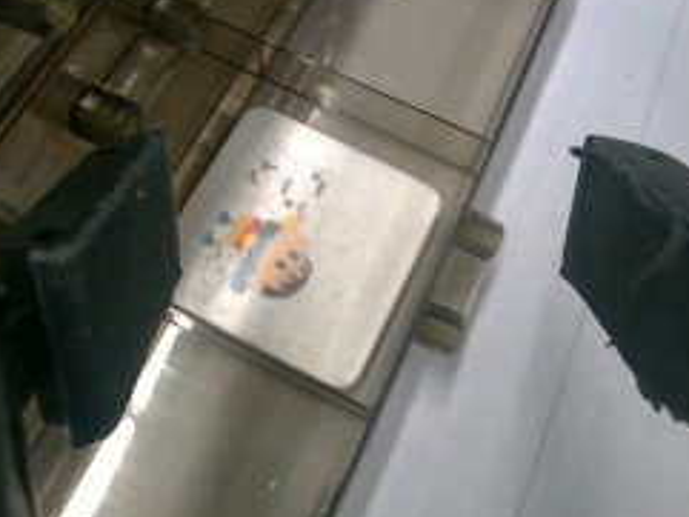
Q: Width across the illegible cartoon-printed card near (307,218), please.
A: about 5.6 cm
